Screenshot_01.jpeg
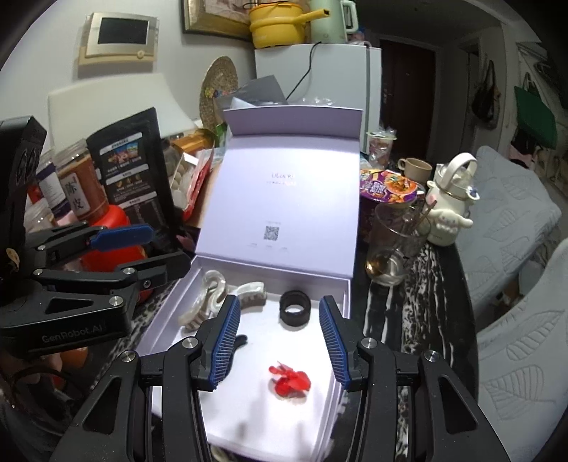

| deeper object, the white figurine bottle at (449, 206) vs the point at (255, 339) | The white figurine bottle at (449, 206) |
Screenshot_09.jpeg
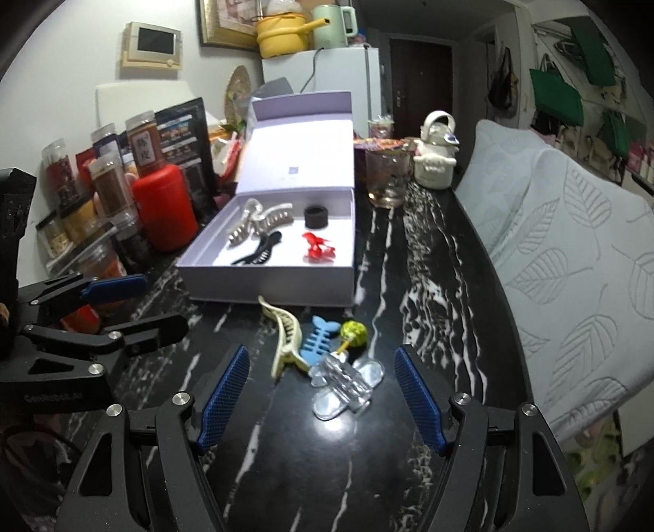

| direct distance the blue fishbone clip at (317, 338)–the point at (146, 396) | 20.6 cm |
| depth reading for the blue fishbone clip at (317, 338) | 24.9 cm |
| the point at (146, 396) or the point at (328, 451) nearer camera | The point at (328, 451) |
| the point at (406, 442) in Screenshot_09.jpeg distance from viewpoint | 16.9 cm |
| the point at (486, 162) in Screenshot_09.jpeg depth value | 65.7 cm |
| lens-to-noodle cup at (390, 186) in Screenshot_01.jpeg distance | 34.4 cm |
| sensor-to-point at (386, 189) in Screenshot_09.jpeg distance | 45.2 cm |
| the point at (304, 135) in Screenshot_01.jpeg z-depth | 32.6 cm |
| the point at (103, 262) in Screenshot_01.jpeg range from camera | 23.2 cm |
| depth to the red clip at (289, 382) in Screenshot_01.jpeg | 19.5 cm |
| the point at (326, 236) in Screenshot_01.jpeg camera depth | 27.5 cm |
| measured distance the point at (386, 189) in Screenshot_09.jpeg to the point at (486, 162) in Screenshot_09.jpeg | 53.4 cm |
